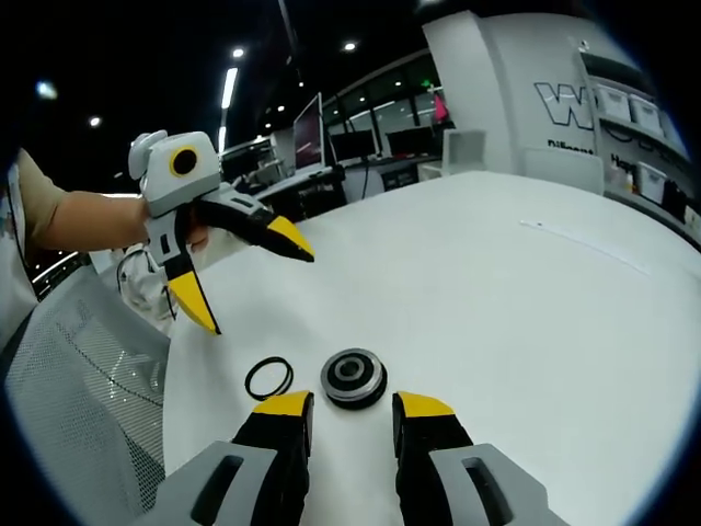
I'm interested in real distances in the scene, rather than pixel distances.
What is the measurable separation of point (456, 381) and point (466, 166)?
6.136 ft

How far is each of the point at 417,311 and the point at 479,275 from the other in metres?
0.090

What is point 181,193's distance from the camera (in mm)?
152

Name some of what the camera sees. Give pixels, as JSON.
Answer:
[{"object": "ring", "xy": [268, 377]}]

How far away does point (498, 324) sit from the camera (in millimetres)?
166

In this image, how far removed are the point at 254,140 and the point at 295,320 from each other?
196.58 inches

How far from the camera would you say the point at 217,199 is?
0.180 meters

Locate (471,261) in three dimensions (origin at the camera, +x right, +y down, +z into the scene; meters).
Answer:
(0.146, -0.021, 0.259)

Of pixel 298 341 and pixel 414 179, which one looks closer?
pixel 298 341

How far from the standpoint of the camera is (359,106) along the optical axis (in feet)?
10.943

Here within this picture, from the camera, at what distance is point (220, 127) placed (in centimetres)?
298.4

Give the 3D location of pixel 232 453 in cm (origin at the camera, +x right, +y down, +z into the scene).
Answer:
(-3.8, 5.4, 5.0)

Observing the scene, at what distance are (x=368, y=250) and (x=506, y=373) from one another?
257mm

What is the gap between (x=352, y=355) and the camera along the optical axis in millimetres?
155

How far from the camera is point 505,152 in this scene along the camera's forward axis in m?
1.562

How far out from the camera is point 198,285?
0.128m

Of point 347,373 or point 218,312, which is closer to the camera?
point 347,373

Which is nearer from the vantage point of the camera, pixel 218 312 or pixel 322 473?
pixel 322 473
